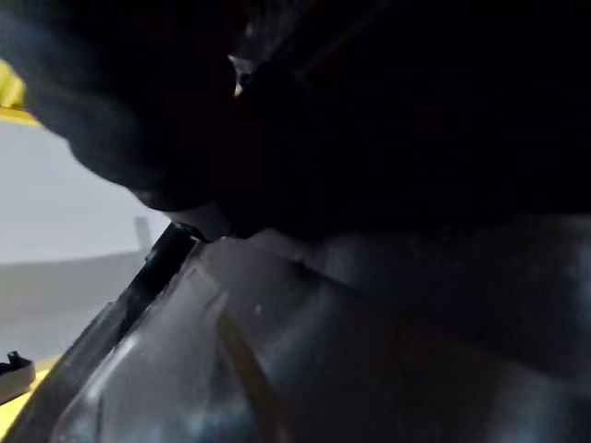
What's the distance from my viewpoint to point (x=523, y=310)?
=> 68 millimeters.
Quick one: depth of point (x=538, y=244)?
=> 74 millimeters.
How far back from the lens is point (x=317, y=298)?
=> 110 millimeters.
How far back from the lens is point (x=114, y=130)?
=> 75 millimeters.
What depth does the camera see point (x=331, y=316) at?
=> 99 millimeters.
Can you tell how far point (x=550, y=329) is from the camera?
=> 71 millimeters.
